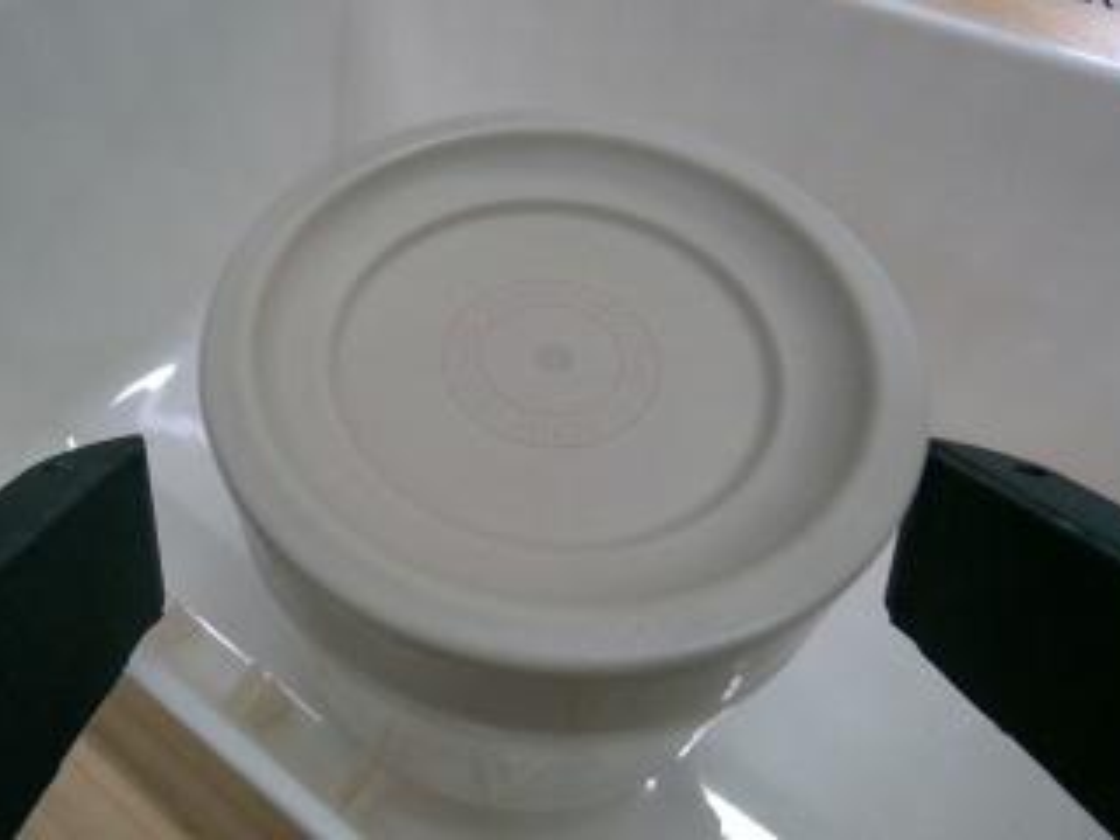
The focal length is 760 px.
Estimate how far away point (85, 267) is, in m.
0.166
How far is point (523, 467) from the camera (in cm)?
8.1
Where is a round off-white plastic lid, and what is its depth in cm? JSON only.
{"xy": [565, 379], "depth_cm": 8.8}
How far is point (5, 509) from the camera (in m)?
0.071
